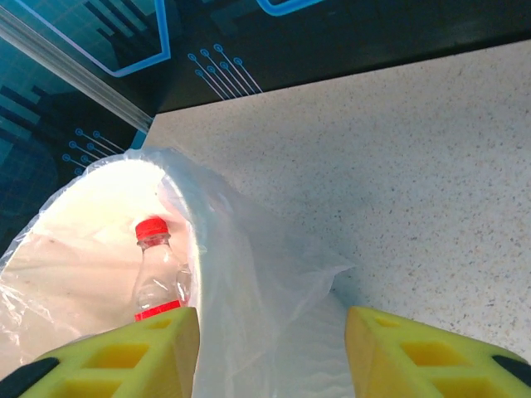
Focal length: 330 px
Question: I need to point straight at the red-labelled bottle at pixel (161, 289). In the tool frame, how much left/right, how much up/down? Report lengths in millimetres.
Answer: It's 95 mm to the left and 124 mm down.

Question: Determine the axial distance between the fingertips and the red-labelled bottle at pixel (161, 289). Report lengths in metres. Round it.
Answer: 0.15 m more.

